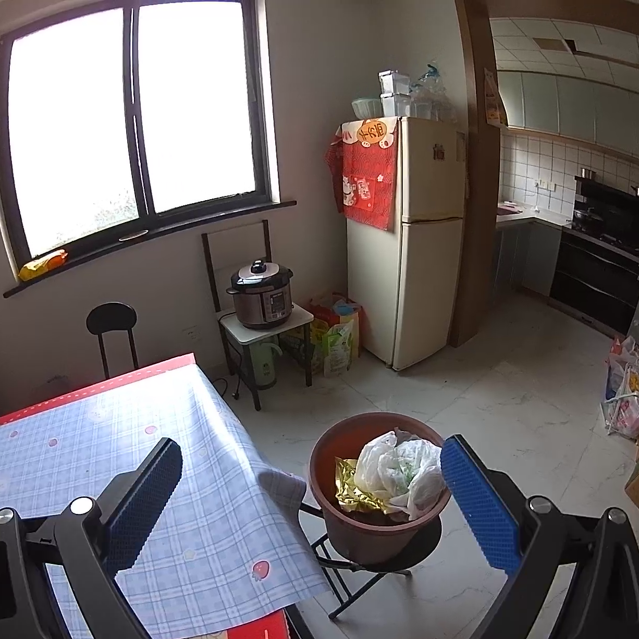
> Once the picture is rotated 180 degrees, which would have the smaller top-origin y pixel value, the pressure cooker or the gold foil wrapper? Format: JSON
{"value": "the gold foil wrapper"}
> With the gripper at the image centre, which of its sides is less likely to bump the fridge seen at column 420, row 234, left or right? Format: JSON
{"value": "left"}
